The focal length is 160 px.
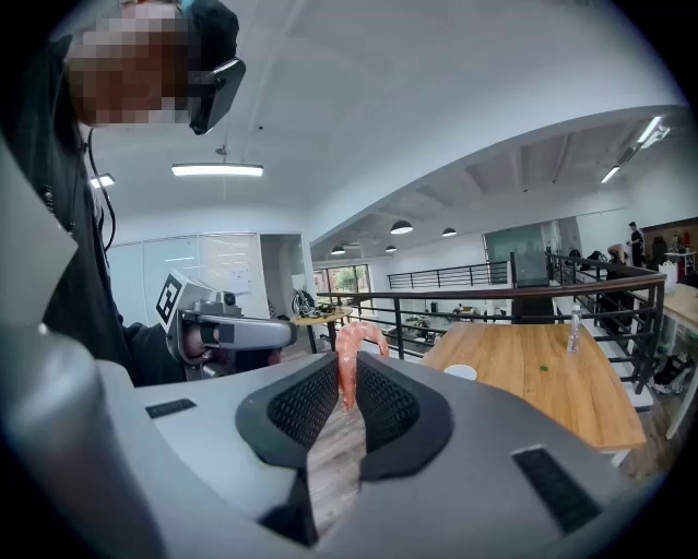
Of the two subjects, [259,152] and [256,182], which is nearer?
[259,152]

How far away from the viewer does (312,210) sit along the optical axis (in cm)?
299.2

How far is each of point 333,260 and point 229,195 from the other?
4.317m

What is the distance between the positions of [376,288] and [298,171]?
19.494 feet

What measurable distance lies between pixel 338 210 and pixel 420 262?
5328mm

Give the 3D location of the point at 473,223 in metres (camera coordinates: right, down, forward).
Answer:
(4.143, -1.857, 4.620)

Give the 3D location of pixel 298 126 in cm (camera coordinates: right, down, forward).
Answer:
(-67.7, -209.7, 171.8)

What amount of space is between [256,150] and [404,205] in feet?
13.593

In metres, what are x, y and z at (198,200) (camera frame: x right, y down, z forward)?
(-2.444, -1.286, 1.965)

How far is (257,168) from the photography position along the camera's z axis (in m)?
1.540

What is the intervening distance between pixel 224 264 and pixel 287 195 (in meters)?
1.697

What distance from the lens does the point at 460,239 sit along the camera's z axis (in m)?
5.183

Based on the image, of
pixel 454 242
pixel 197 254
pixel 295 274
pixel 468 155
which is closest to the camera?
pixel 468 155

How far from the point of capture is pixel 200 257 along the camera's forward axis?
2.011 metres

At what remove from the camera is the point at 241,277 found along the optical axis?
240.1cm

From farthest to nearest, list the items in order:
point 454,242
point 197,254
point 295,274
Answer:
point 454,242 > point 295,274 > point 197,254

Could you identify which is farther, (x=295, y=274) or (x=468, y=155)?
(x=295, y=274)

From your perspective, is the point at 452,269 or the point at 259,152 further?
the point at 452,269

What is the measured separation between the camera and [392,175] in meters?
1.479

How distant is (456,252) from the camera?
17.648 ft

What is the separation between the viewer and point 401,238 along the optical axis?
678.7 centimetres

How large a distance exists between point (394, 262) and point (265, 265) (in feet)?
18.218

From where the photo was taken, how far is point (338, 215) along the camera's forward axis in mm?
2332
